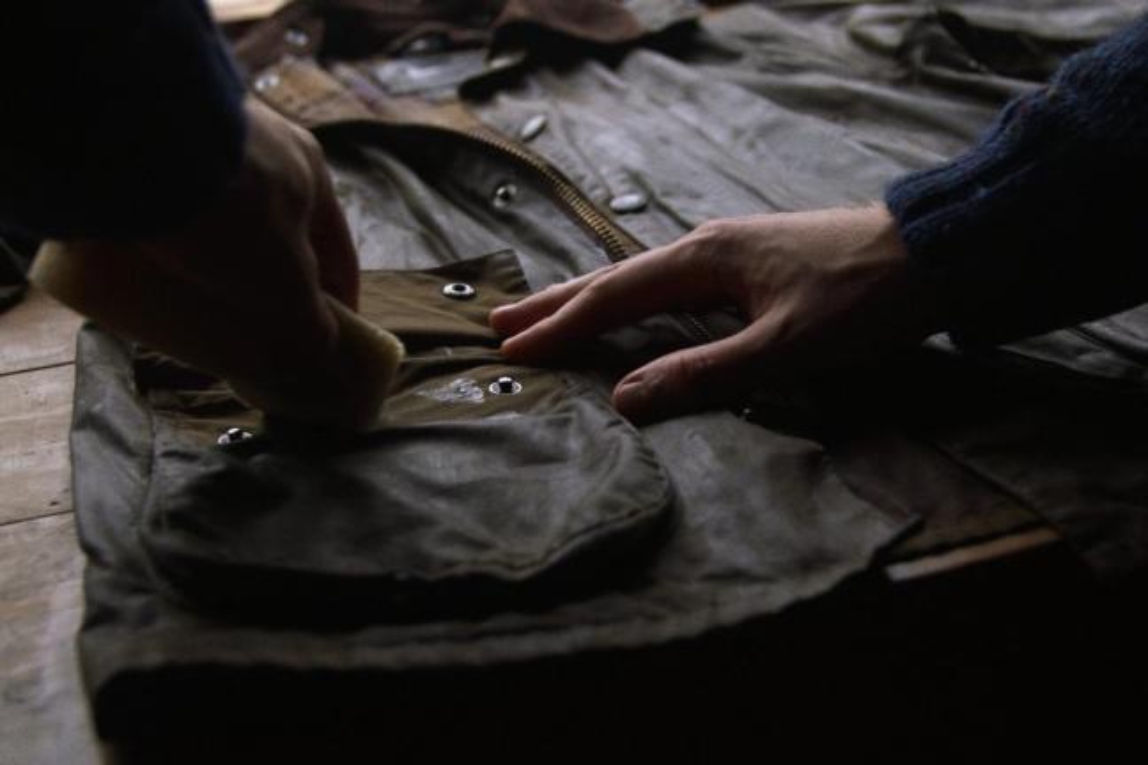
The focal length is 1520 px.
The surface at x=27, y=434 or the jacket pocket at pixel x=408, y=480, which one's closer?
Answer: the jacket pocket at pixel x=408, y=480
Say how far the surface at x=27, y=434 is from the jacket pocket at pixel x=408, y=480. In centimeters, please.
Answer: 22.7 centimeters
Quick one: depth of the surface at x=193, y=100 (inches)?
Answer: 18.5 inches
